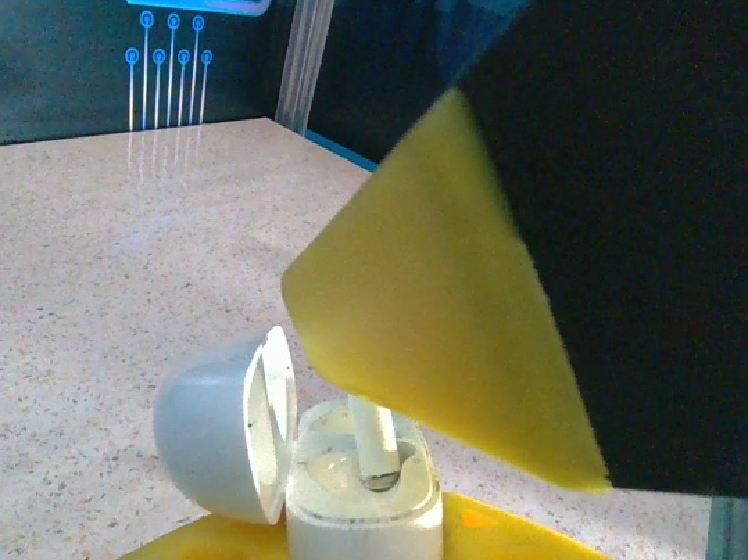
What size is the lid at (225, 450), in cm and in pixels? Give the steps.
Real size ≈ 2.1 cm
Endpoints: (225, 350), (225, 514)
Size in pixels = 514 − 350 = 164 px
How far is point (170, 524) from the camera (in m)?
0.276
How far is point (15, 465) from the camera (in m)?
0.278
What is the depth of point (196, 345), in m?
0.385
